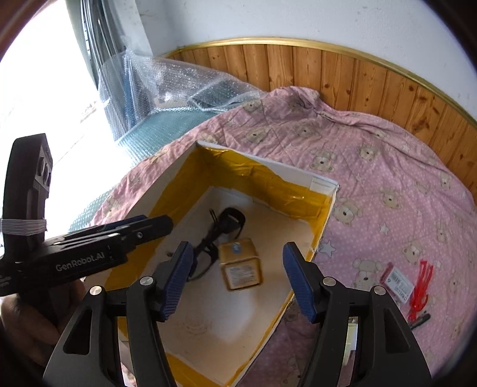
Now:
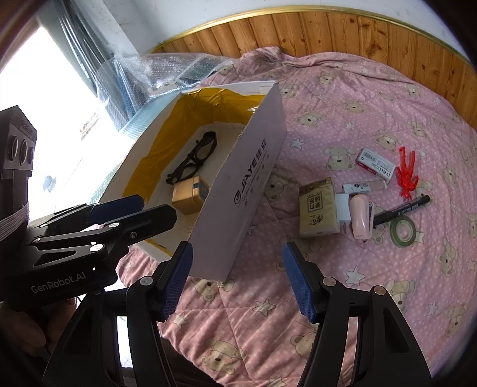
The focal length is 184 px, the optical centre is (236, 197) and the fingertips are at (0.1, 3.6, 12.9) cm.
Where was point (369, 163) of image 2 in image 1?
[392, 286]
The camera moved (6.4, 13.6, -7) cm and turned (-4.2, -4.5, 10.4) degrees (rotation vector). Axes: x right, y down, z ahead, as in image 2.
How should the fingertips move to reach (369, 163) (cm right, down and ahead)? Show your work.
Match in image 1: (392, 286)
Lens distortion: too large to triangulate
Depth ≈ 24.1 cm
Right of the camera ≈ 21.9 cm
Down from the camera ≈ -5.5 cm
Offset = (right, down, depth) - fingertips = (21.9, -5.5, 24.1) - (0.1, 3.6, 12.9) = (21.8, -9.1, 11.2) cm
Between the fingers? no
